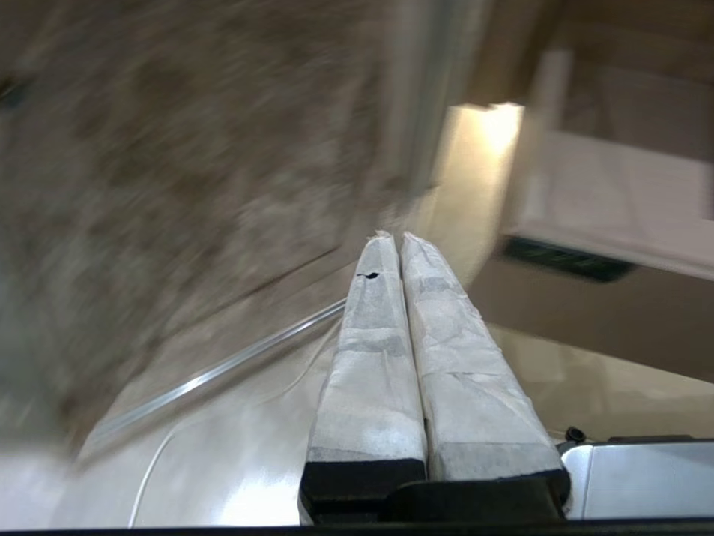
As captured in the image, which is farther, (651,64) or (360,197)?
(360,197)

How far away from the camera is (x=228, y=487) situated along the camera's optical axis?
68.8 cm

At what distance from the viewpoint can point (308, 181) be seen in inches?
33.73

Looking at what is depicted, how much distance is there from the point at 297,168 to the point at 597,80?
0.484 m

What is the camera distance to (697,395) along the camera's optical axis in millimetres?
755

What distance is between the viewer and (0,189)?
0.845m

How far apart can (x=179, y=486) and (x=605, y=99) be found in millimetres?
795

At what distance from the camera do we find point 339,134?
2.940ft

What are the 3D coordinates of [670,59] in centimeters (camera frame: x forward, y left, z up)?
(64.2, -41.4, 27.6)

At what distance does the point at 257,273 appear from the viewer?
788 mm

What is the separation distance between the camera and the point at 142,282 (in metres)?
0.786

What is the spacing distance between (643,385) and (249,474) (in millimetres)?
623

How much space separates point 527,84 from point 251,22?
61.5 centimetres

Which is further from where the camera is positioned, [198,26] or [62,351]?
[198,26]

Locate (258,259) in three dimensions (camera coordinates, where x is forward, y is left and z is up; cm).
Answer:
(79.7, 16.2, 1.3)

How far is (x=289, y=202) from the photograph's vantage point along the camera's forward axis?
83.9cm

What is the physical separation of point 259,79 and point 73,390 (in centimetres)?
63.7

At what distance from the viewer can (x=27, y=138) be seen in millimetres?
887

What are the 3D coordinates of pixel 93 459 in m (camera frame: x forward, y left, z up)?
(0.694, 0.382, -0.278)

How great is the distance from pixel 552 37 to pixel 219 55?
0.643m
